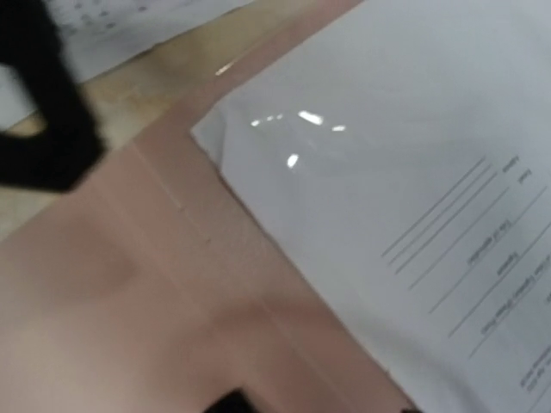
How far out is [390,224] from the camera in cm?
18.2

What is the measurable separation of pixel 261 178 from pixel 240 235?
0.025 meters

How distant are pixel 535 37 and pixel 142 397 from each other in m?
0.267

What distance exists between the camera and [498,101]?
0.200 m

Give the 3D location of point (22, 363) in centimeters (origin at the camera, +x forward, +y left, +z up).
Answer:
(15.7, 10.0, -6.3)

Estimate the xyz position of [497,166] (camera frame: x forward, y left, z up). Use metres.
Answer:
(0.192, -0.106, 0.019)

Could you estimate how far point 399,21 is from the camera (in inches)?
8.08

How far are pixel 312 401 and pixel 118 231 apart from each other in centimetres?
10.3

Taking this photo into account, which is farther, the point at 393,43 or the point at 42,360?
the point at 393,43

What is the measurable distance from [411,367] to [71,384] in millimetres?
137

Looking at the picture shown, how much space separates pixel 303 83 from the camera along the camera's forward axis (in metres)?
0.194

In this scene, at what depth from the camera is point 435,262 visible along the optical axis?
0.180 meters

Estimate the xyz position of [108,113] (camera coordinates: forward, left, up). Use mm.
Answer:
(186, 72, 41)

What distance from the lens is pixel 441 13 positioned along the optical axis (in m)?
0.208

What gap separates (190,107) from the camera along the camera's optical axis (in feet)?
0.620

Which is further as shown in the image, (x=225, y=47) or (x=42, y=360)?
(x=225, y=47)

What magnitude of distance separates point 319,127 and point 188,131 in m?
0.057

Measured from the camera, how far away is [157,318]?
166 millimetres

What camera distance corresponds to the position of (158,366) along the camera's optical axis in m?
0.162

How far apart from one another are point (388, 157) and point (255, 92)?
65 millimetres
